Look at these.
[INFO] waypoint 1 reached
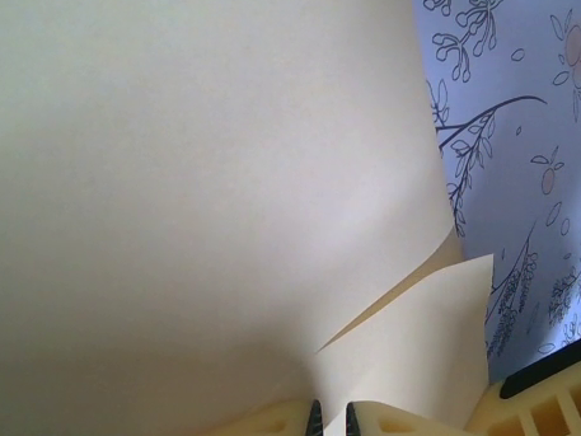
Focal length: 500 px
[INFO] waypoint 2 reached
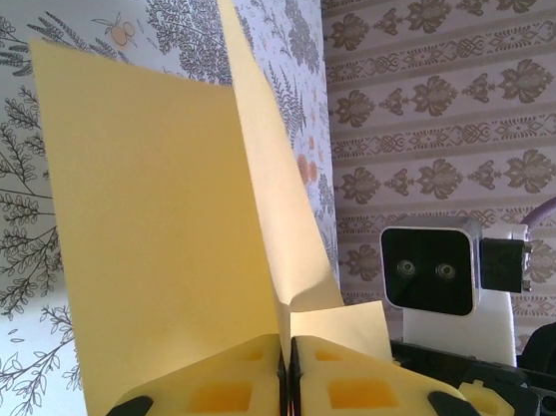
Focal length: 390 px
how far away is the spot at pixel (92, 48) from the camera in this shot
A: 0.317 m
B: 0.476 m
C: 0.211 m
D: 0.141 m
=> C
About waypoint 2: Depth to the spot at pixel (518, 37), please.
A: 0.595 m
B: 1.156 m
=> A
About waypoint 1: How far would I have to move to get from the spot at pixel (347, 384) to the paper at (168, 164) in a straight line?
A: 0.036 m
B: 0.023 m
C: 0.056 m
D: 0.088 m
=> C
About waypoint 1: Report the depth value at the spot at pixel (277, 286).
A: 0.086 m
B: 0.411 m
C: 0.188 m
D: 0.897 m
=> A
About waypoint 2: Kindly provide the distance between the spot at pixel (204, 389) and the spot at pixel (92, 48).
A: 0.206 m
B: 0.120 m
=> A
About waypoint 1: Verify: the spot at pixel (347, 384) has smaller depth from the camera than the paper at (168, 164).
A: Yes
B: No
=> B
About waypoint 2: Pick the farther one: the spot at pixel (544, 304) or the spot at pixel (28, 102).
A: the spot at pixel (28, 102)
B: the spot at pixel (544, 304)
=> B
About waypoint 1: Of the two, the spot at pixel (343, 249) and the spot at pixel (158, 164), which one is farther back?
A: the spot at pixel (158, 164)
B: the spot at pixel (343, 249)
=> B
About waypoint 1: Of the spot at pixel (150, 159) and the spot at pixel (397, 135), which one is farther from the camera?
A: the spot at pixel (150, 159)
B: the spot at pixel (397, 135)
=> B
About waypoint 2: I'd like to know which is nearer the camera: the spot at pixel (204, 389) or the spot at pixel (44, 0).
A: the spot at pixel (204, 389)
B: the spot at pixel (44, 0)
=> A
